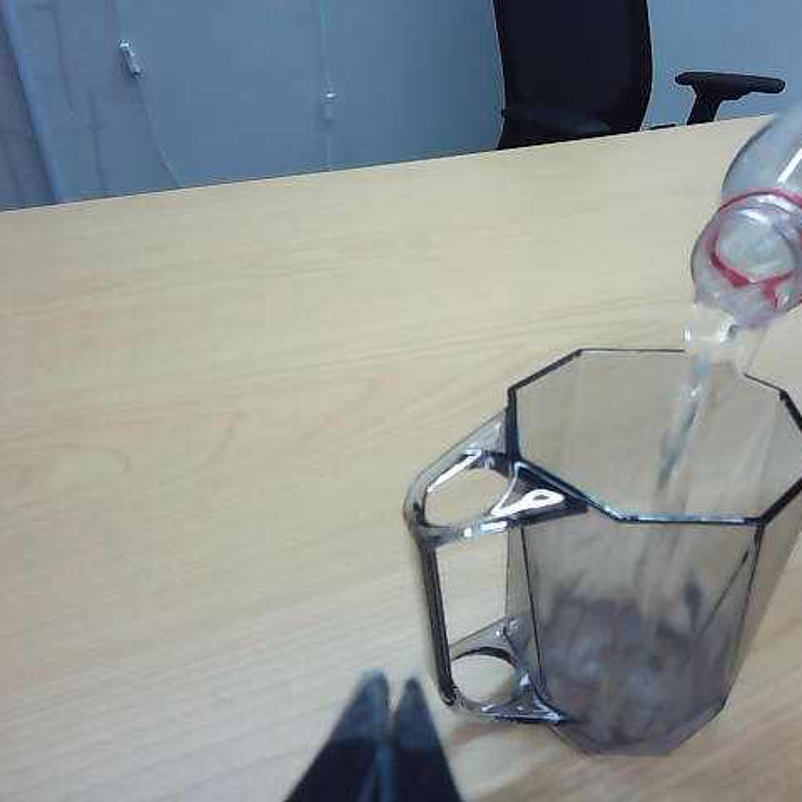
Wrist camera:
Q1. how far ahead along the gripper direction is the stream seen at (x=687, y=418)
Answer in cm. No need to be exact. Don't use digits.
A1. Thirteen centimetres.

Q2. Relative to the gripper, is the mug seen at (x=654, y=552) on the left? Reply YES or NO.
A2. NO.

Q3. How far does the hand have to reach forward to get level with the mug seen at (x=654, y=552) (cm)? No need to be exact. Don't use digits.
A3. Seven centimetres.

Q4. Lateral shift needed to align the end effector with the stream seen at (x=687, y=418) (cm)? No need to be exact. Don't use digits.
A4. Right by seven centimetres.

